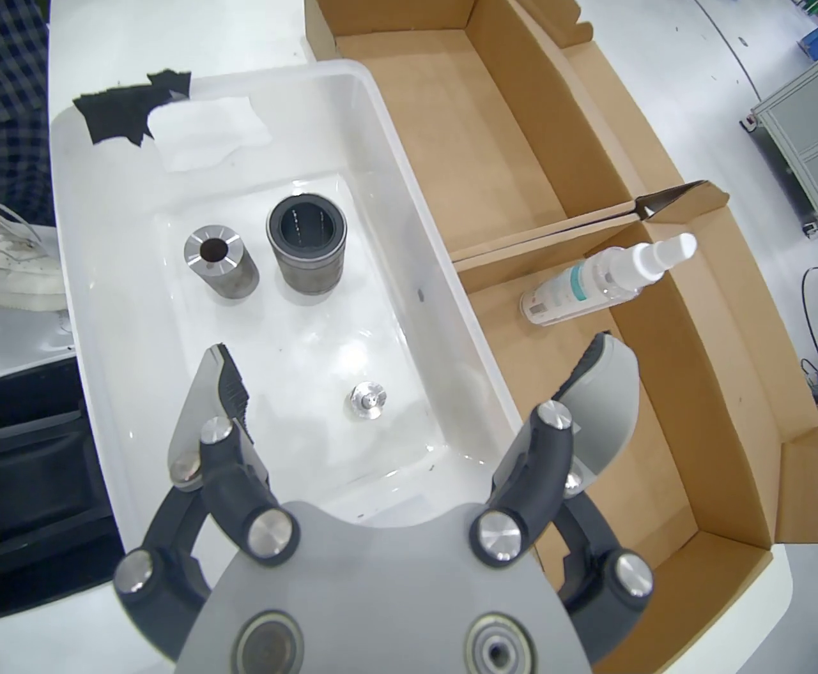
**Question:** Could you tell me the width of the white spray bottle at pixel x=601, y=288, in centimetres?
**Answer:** 3.9 centimetres

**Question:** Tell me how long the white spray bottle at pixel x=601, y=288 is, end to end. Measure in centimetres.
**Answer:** 13.8 centimetres

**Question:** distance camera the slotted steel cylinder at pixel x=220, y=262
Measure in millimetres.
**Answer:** 202 millimetres

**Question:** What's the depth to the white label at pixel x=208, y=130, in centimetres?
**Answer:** 20.2 centimetres

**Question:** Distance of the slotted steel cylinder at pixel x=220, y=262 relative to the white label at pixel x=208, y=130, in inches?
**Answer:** 3.7 inches

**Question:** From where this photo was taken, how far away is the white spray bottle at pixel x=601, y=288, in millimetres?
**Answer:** 206 millimetres

